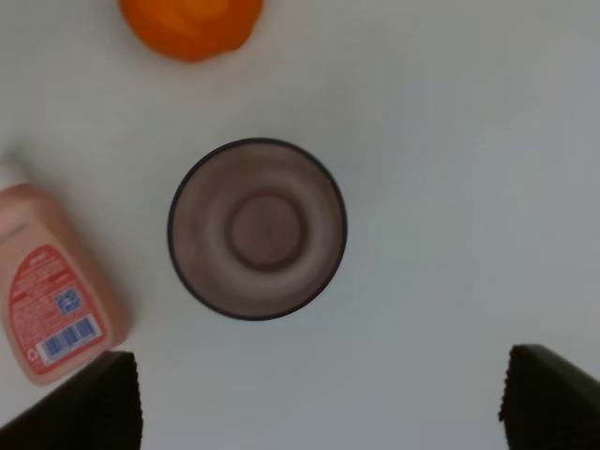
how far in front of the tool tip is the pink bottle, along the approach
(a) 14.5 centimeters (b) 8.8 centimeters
(a)
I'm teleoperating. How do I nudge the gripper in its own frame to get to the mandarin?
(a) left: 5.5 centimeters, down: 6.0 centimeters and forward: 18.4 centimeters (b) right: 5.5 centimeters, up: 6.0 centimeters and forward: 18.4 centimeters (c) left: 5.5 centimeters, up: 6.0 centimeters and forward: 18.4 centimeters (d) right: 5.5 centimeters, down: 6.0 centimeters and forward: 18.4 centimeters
(c)
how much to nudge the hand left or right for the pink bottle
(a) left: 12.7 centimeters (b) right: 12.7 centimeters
(a)
